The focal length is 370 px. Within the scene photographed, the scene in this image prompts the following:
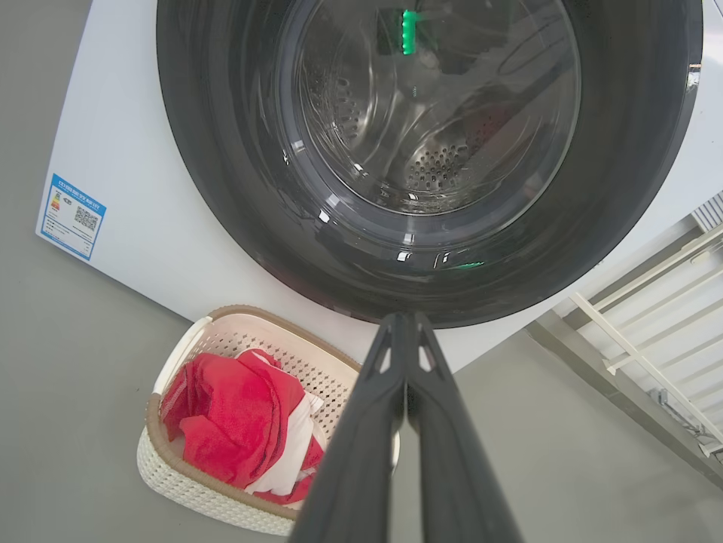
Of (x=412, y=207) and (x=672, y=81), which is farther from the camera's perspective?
(x=412, y=207)

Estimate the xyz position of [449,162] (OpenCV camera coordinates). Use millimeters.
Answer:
(102, -127, 419)

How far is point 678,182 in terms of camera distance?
359 millimetres

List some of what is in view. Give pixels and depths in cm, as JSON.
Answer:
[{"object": "basket", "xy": [171, 476], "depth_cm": 35.6}, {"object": "white railing", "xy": [712, 301], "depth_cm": 121.8}, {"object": "door", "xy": [623, 188], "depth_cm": 33.5}, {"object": "clothes", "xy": [230, 414], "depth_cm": 40.9}]

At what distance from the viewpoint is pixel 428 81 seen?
37.6 centimetres

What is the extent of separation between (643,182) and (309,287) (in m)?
0.382

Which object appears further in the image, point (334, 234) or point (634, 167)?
point (334, 234)

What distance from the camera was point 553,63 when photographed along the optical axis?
323mm

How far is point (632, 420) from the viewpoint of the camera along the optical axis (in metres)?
1.503

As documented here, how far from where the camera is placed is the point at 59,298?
0.520 metres

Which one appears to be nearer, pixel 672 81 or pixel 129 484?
pixel 672 81

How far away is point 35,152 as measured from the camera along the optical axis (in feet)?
2.053

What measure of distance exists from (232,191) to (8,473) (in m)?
0.353

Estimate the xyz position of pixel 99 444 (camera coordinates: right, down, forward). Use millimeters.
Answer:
(-293, 195, 443)

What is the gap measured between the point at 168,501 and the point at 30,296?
30.8 cm

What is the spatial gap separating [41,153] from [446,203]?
0.655m

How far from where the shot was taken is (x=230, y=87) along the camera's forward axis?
362 millimetres

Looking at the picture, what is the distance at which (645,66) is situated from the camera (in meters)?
0.280
